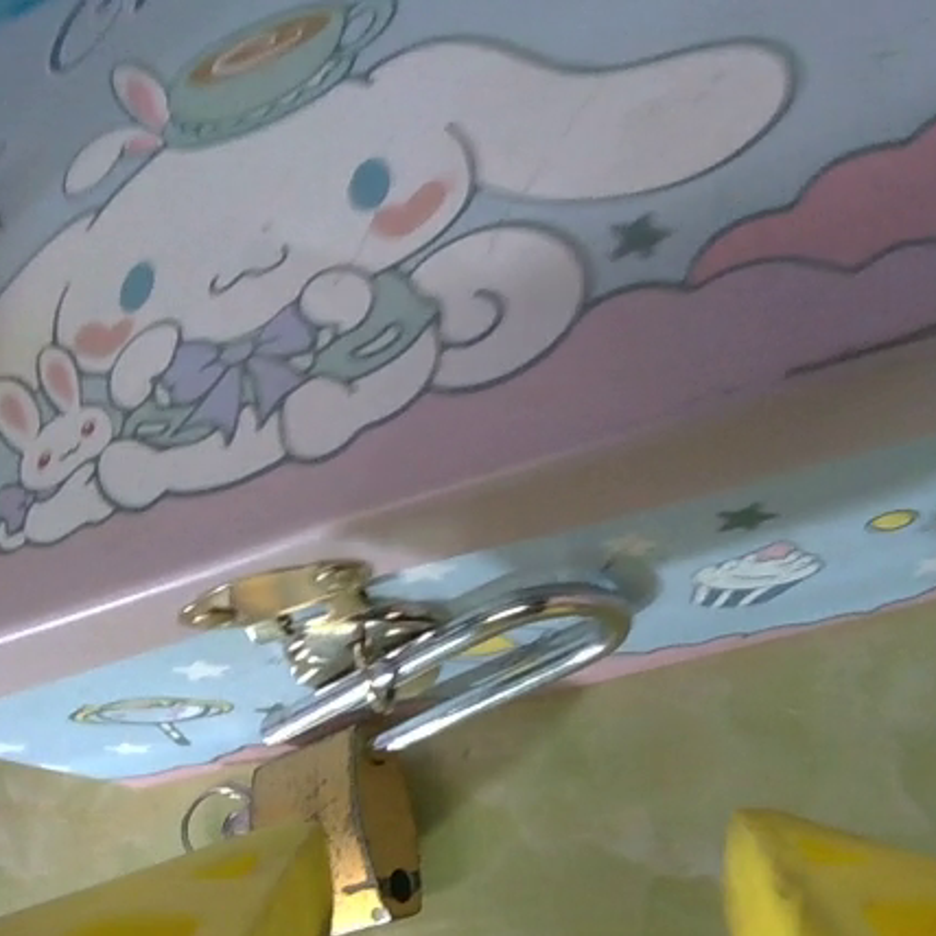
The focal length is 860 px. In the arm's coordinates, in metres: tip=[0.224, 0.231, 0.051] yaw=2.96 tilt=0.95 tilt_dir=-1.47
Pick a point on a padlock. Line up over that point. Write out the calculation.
Padlock: at (364, 819)
Where the gripper would land: (634, 883)
Error right in the picture ≈ -0.037 m
Error up in the picture ≈ 0.010 m
Picture right, in the arm's axes = (cos(yaw), sin(yaw)) = (cos(2.96), sin(2.96)) = (-0.984, 0.181)
Picture up, in the arm's axes = (-sin(yaw), cos(yaw)) = (-0.181, -0.984)
Move = error right × picture right + error up × picture up = -0.037 × (-0.984, 0.181) + 0.010 × (-0.181, -0.984) = (0.035, -0.017) m
New position = tip + move = (0.224, 0.231) + (0.035, -0.017) = (0.259, 0.214) m
Length of the move = √(0.035² + (-0.017)²) = 0.039 m
Lined up before the move (within 0.02 m)? 0.039 ≥ 0.02, so no
